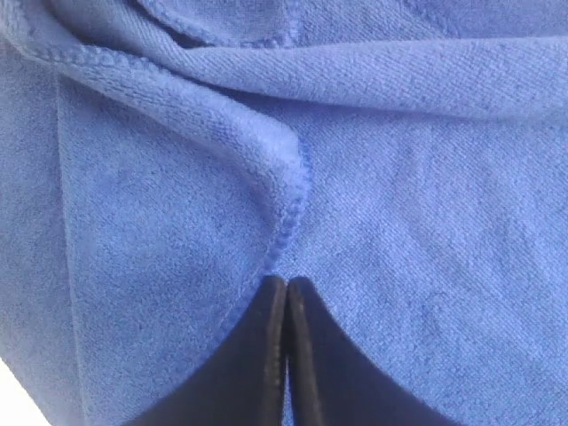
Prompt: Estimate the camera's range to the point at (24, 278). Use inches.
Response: 7.7 inches.

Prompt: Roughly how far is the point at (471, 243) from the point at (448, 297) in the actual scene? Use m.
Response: 0.021 metres or so.

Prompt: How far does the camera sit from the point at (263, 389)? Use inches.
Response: Roughly 2.7 inches from the viewpoint.

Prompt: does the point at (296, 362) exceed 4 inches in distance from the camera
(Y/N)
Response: N

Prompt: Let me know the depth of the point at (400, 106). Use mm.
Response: 149 millimetres from the camera.

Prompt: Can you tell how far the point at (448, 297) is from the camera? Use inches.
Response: Maybe 6.1 inches.

